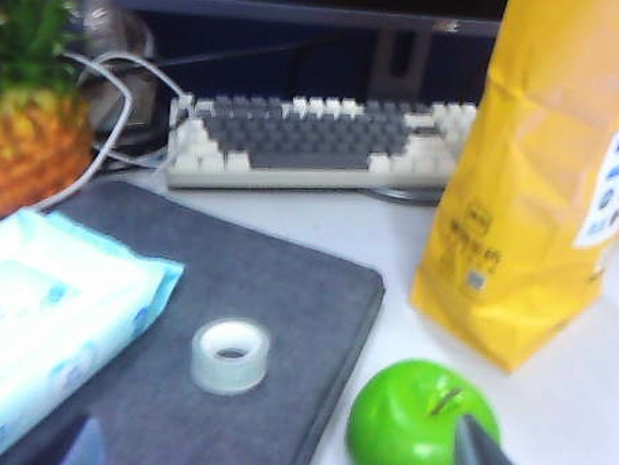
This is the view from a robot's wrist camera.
Projected onto the approach axis, the distance from the fingertips to the bag @ <610, 22> comes to 0.25 metres.
Distance from the fingertips to the apple @ <406, 411>: 0.24 metres.
The arm's lateral step to align the jaws with the bag @ <610, 22> is 0.15 metres to the right.
